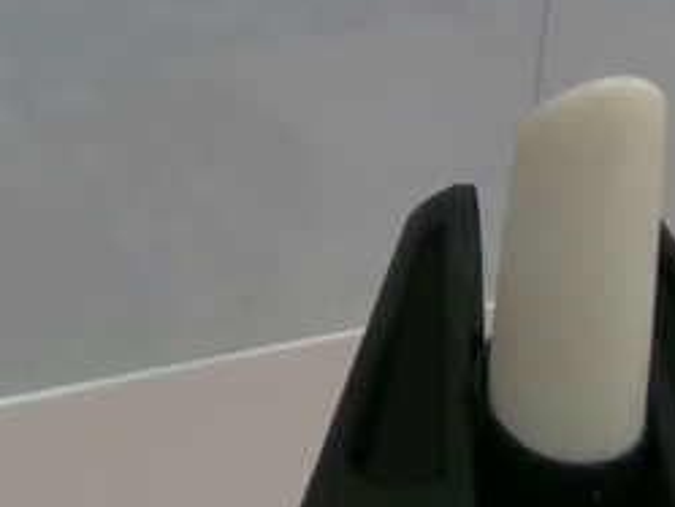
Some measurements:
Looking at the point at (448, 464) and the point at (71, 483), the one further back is the point at (71, 483).
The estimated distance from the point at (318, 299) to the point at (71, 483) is 17.2 centimeters.
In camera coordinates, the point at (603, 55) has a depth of 49.1 centimeters.
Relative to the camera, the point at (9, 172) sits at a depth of 46.0 centimeters.
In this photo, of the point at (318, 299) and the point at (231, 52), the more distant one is the point at (318, 299).
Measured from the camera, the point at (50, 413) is 52.8 centimeters away.
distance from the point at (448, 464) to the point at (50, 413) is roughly 48.9 centimeters
